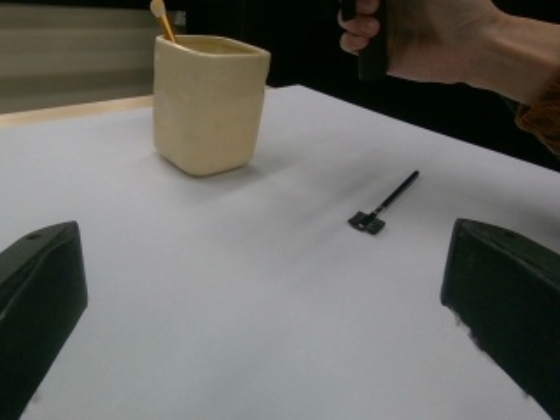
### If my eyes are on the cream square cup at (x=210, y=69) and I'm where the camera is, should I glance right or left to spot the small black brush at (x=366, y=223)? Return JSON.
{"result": "right"}

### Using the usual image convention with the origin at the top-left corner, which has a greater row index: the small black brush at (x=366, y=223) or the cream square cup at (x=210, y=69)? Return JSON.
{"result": "the small black brush"}

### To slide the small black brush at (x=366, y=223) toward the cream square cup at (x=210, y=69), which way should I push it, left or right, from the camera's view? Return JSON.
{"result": "left"}

